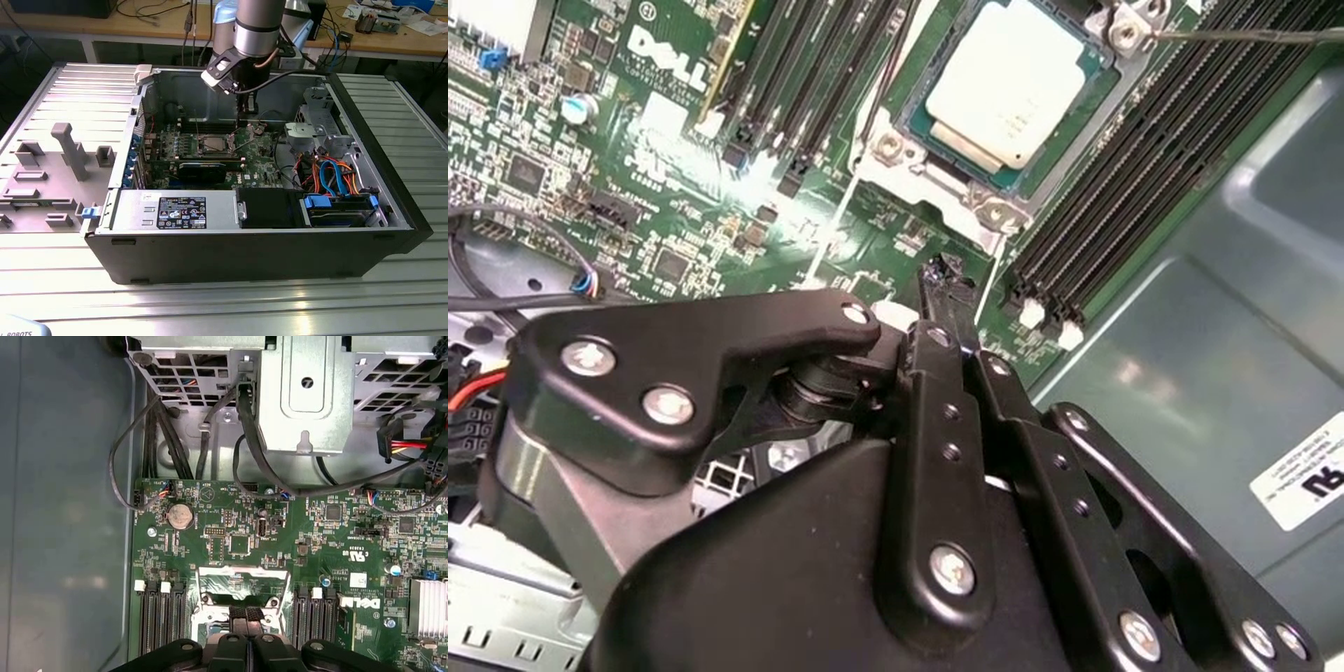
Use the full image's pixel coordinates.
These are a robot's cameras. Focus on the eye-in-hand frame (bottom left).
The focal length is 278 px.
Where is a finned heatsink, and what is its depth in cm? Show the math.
Pixel: (427, 604)
Edge pixels: (428, 580), (428, 638)
Size in the image = 638 - 580 = 58 px
Physical size: about 4.5 cm
Distance = focal length * physical size / size in the image = 278 * 4.5 / 58 = 21.6 cm
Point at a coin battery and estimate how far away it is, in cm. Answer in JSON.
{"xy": [180, 515], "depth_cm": 22.0}
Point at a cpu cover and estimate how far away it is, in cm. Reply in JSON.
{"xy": [241, 572], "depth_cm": 22.3}
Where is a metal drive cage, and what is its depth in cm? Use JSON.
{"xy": [304, 393], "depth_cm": 14.1}
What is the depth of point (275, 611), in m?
0.216
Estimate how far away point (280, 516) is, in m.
0.223
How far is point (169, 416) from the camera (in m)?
0.244
